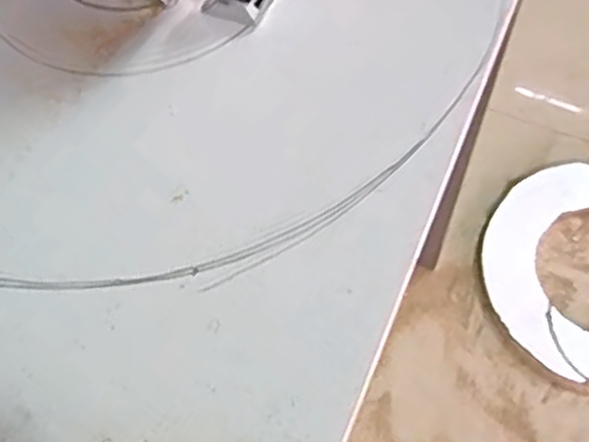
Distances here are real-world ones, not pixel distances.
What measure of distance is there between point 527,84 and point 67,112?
1.03 metres

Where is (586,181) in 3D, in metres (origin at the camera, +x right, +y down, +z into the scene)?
(0.459, -0.063, 1.142)

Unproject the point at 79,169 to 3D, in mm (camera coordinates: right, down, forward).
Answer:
(-96, -23, 325)

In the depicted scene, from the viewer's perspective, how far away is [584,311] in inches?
42.13

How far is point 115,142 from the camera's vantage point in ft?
1.08

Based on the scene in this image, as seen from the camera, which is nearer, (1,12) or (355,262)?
(355,262)

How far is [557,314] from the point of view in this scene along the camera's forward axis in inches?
41.45

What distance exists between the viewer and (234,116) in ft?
1.09

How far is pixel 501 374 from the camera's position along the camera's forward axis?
1037 millimetres

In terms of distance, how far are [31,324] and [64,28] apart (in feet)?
0.50

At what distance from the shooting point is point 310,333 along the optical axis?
29.0cm

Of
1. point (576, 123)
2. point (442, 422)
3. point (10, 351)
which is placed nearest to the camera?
point (10, 351)

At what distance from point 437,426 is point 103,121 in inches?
32.18

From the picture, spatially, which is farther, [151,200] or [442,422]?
[442,422]

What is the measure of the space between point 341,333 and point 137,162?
0.12m

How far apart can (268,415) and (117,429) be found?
0.06 metres

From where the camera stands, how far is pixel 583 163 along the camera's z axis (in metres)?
1.15

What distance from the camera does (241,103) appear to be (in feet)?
1.10

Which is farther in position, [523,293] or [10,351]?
[523,293]

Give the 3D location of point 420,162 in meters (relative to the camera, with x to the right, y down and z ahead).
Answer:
(0.055, -0.026, 0.317)

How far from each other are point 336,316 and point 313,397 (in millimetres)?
32

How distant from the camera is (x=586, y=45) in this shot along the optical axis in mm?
1231

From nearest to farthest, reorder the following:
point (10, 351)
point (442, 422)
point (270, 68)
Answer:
point (10, 351), point (270, 68), point (442, 422)
